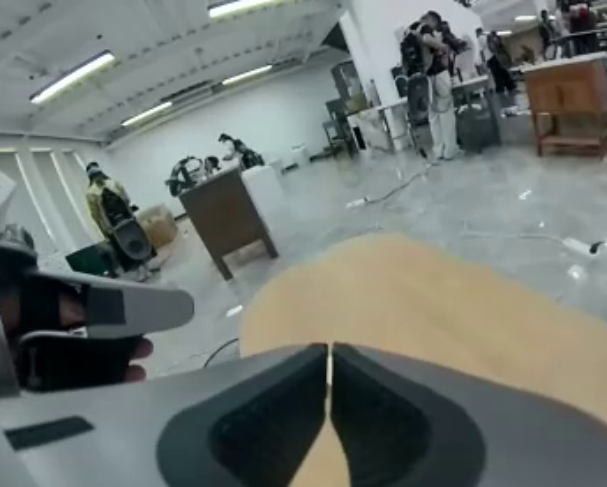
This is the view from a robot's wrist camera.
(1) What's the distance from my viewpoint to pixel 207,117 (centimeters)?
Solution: 506.2 centimeters.
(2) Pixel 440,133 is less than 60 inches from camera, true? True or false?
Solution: False.
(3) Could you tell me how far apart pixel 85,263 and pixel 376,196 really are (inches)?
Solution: 150.9 inches.
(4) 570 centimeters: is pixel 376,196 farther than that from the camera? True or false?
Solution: False.
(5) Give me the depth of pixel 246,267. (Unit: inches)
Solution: 83.6 inches.
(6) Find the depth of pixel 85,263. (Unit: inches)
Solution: 125.2 inches.
